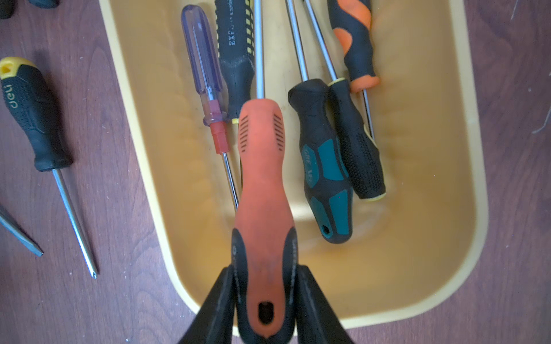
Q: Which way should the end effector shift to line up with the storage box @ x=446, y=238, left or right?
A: To grasp the storage box @ x=446, y=238, the jaws have to slide right.
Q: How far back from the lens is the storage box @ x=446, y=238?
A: Measured from the camera, the storage box @ x=446, y=238 is 10.5 cm away.
